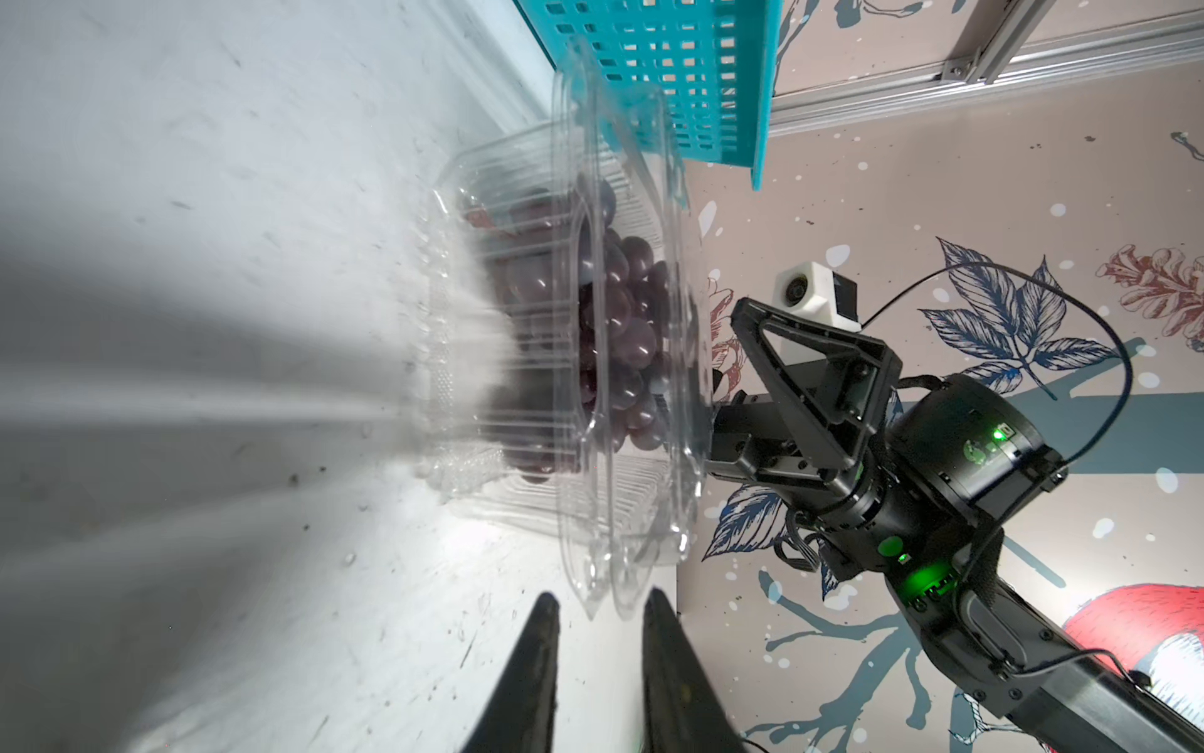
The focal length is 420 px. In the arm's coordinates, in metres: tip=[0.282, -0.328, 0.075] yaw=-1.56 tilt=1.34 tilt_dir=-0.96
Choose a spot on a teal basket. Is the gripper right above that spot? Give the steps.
Teal basket: pixel (700, 48)
Going straight down, the gripper lands at: (383, 580)
Offset right in the picture ~ 0.071 m
Offset up in the picture ~ 0.185 m
Picture right, in the arm's axes = (cos(yaw), sin(yaw)) = (cos(-1.56), sin(-1.56)) = (0.011, -1.000)
Picture up, in the arm's axes = (-sin(yaw), cos(yaw)) = (1.000, 0.011)
Move = offset right * picture right + offset up * picture up = 0.071 * (0.011, -1.000) + 0.185 * (1.000, 0.011) = (0.186, -0.069) m
Goal = tip + move = (0.282, -0.328) + (0.186, -0.069) = (0.468, -0.397) m
Distance to move = sqrt(0.186**2 + (-0.069)**2) = 0.198 m
Lined up (within 0.02 m)? 0.198 >= 0.02, so no
